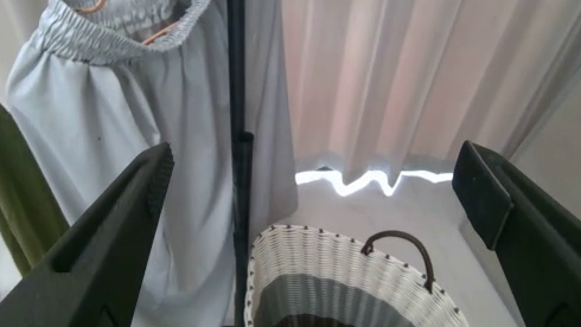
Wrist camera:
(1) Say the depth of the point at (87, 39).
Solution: 36.1 centimeters
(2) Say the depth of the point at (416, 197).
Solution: 163.1 centimeters
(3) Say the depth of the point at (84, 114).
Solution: 39.1 centimeters
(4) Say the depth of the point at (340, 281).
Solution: 89.0 centimeters
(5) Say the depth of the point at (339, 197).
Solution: 158.5 centimeters
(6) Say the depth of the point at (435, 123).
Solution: 149.0 centimeters
